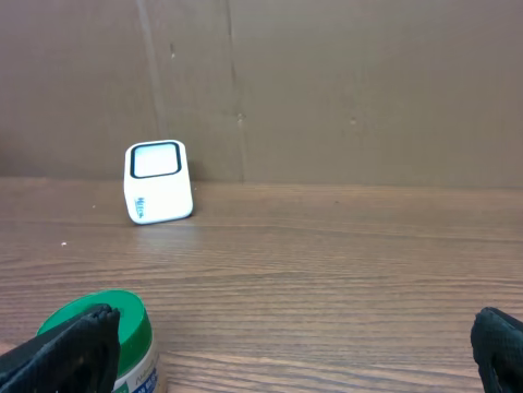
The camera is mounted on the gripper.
> you're the gripper. is the jar less than 0.29m from your fingertips?
Yes.
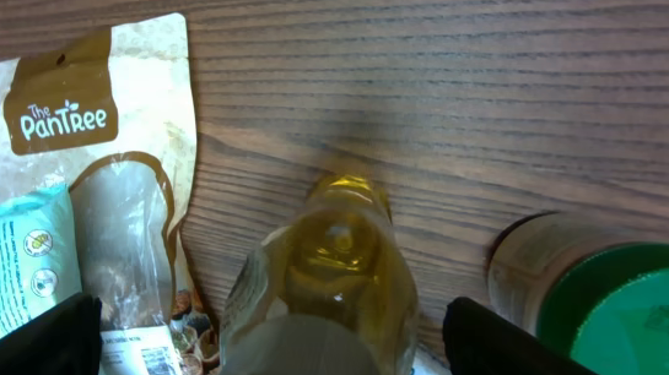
> you're the gripper. is the brown-and-cream snack pouch less than 0.14m from your fingertips?
No.
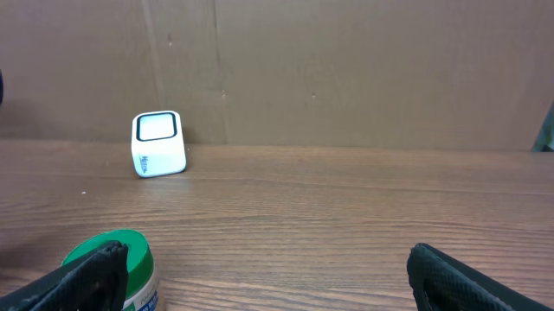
> you're the gripper. is the jar less than 0.4m from your fingertips?
Yes.
